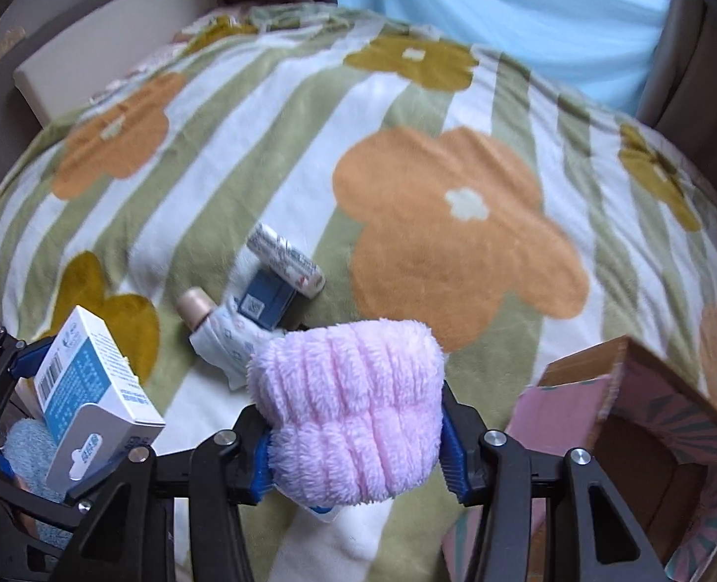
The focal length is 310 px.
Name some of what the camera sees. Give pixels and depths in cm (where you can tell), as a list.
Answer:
- flowered sock [225,344]: 23.1 cm
- dark blue box [268,302]: 23.7 cm
- fluffy pink cloth [351,410]: 8.3 cm
- white tissue pack [286,259]: 22.8 cm
- open pink cardboard box [654,440]
- beige tube [193,306]: 24.0 cm

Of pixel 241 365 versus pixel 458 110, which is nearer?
pixel 241 365

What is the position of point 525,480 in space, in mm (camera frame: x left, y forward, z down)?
(-41, 56, 46)

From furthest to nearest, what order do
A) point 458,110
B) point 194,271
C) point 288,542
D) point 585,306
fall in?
point 458,110 → point 194,271 → point 585,306 → point 288,542

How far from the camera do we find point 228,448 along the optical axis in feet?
0.230

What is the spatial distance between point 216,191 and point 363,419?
30.8 centimetres

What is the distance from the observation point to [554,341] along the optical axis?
0.219 metres

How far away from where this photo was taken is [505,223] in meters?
0.270

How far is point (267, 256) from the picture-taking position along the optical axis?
230 mm

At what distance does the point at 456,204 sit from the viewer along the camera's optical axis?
0.281m

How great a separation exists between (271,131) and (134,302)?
0.263 metres

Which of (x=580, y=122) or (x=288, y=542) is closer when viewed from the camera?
(x=288, y=542)

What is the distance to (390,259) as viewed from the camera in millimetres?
264

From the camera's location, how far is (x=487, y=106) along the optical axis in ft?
1.300

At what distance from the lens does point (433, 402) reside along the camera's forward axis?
0.293ft

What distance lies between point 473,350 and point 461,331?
0.061 ft

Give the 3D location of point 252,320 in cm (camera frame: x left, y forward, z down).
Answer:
(8.5, 23.4, 2.3)

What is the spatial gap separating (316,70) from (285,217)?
0.988 feet
